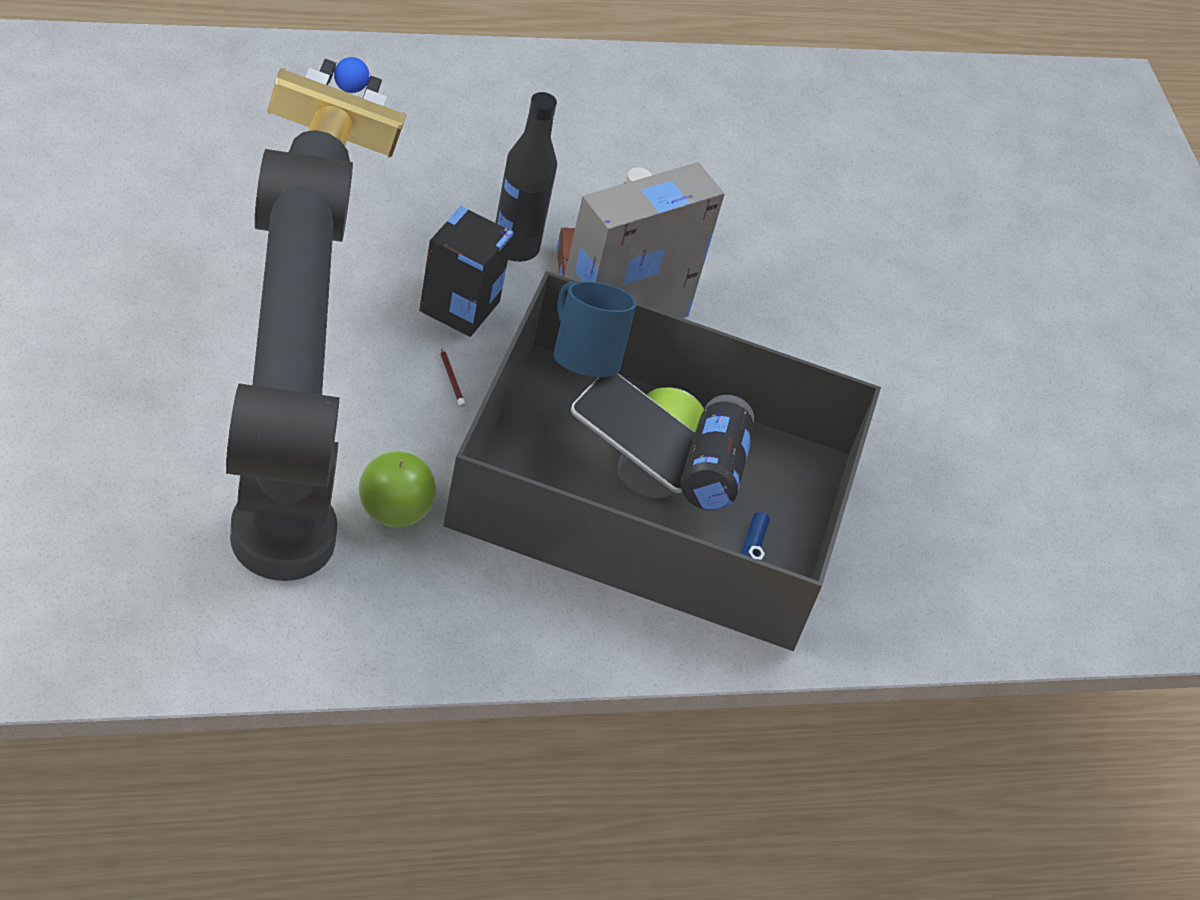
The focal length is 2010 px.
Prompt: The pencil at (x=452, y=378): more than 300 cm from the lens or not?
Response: Nope.

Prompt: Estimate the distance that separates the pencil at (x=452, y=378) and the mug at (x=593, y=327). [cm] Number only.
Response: 21

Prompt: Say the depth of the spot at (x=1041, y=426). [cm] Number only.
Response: 243

